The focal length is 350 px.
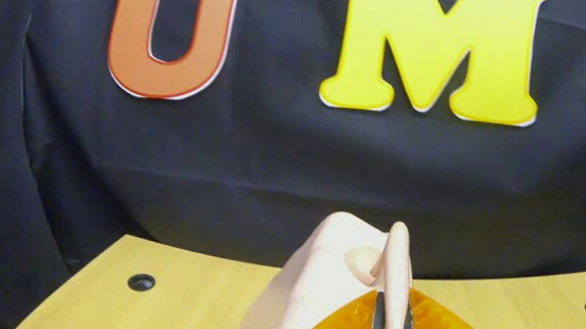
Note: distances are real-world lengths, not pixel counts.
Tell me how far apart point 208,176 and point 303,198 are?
169mm

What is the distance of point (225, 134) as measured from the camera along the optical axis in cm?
53.4

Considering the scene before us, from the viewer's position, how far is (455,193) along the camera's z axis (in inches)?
18.54

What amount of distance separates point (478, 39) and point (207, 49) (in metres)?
0.418

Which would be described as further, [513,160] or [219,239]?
[219,239]

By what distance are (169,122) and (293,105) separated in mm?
226

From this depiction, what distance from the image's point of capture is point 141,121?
1.852 feet

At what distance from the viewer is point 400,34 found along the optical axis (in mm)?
422

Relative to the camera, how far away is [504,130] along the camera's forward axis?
1.389 ft

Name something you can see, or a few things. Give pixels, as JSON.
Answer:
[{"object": "thin beige handle", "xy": [394, 255]}]

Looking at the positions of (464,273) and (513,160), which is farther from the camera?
(464,273)

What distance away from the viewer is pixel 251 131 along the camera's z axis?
1.712 feet

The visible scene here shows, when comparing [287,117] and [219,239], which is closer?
[287,117]

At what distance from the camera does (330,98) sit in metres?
0.474

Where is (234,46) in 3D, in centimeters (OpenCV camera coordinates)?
(-10.1, -20.3, 49.2)

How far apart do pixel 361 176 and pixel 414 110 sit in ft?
0.451

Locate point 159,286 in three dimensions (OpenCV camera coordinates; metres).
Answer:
(-0.247, 0.231, 0.518)

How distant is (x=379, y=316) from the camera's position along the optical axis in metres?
0.114
